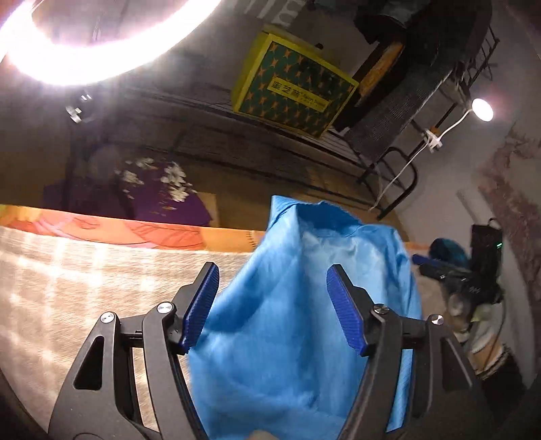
Measured point to point, point [142, 319] and the dark teal garment seen at [446, 250] are 63.2 cm apart.
The camera is separated from the dark teal garment seen at [446, 250] by 41.0 cm.
Straight-line distance, point [434, 162] to point [202, 347]: 169.1 cm.
Point [142, 319] appears at a camera distance of 7.0 cm.
The photo places point [202, 347] at a depth of 12.5 cm.
The photo places point [434, 162] at a depth of 114.2 cm.
The photo places point [434, 156] at a depth of 114.2 cm.
Between point [429, 293] and point [250, 62], the one lying at greater depth is point [250, 62].
